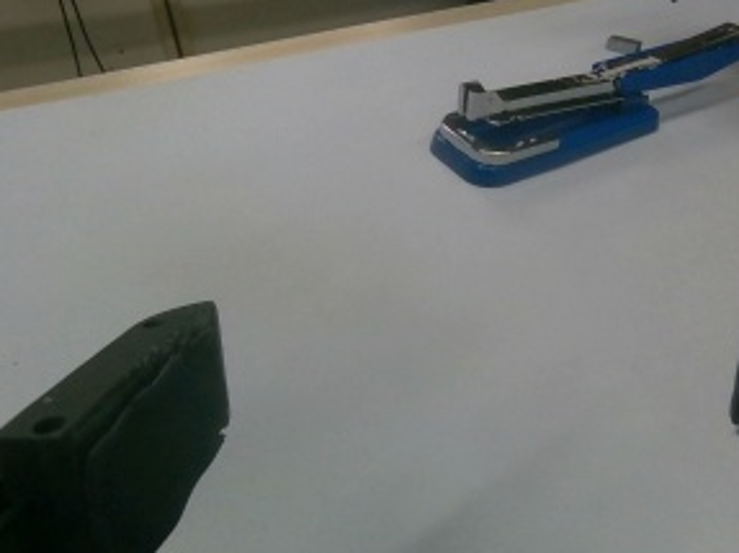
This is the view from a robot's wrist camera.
how far away is the blue stapler @ x=572, y=106 from pixel x=670, y=505
Reply in plain English. Answer: My estimate is 0.212m.
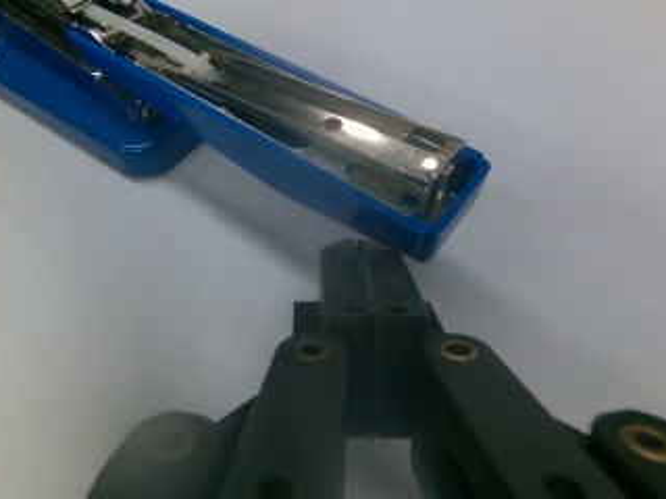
how far away is the lid @ x=442, y=213 from pixel x=571, y=159
Reply in plain English. Answer: My estimate is 0.076m.
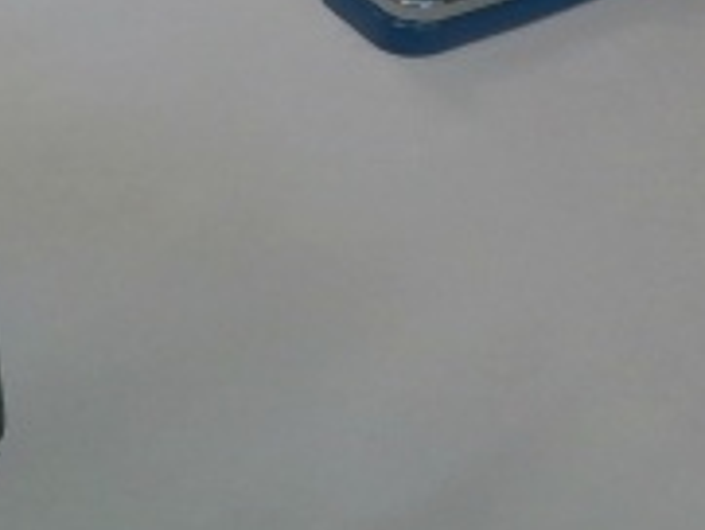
how far away is pixel x=294, y=477 from pixel x=216, y=379
Reply in plain English. Answer: My estimate is 0.029m.
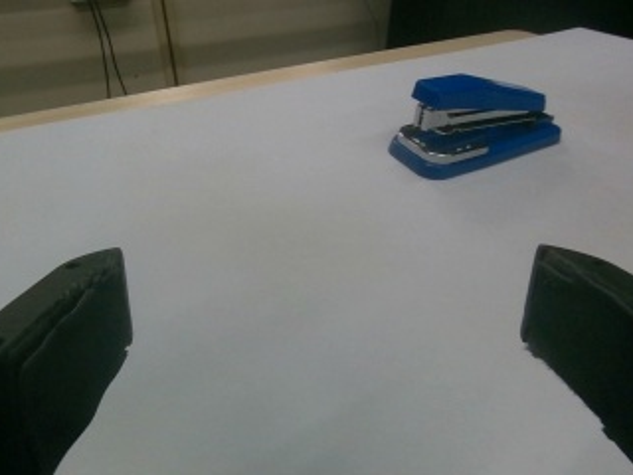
how far away is pixel x=402, y=394 from the stapler @ x=475, y=123
Reply in plain English. Answer: My estimate is 0.216m.
